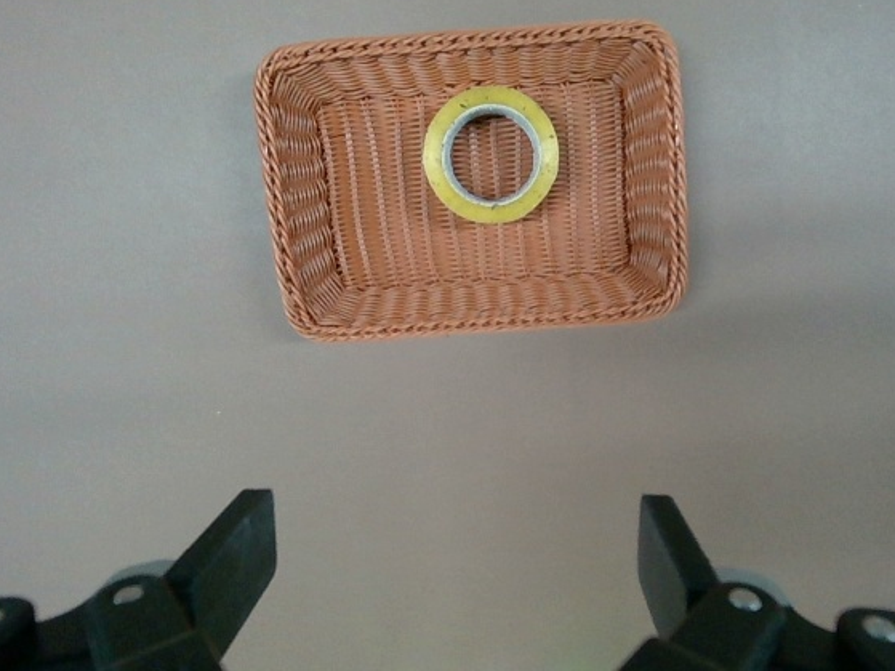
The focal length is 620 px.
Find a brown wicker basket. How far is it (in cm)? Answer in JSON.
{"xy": [471, 305], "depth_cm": 56.0}
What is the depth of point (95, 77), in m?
0.558
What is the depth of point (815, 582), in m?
0.643
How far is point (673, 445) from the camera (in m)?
0.619
